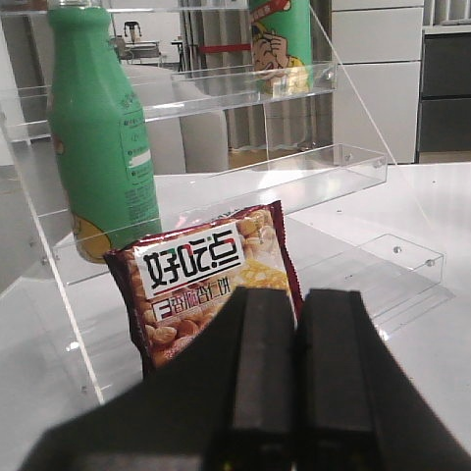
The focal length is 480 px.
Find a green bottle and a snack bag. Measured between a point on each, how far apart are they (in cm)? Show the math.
Green bottle: at (102, 129), depth ≈ 33.2 cm
Snack bag: at (207, 285), depth ≈ 35.6 cm
Difference in the image plane ≈ 13.0 cm
Depth difference = 35.6 - 33.2 = 2.4 cm
Distance = sqrt(difference in the image plane^2 + depth difference^2) = sqrt(13.0^2 + 2.4^2) = 13.2 cm
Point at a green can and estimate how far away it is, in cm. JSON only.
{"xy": [280, 40], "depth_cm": 49.5}
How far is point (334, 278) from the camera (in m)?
0.54
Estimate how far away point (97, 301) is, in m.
0.51
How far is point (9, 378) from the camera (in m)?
0.40
